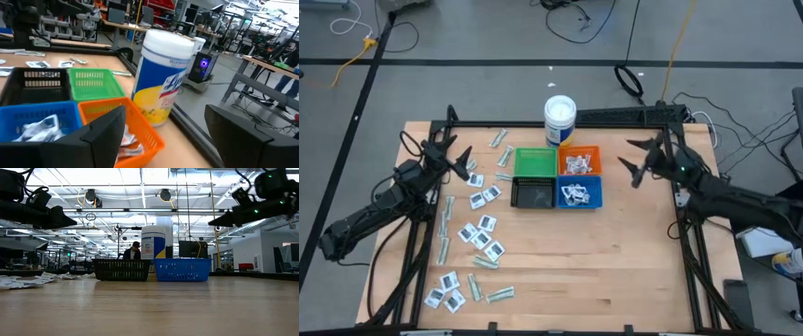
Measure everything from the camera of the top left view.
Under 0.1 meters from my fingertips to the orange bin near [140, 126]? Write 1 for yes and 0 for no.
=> 0
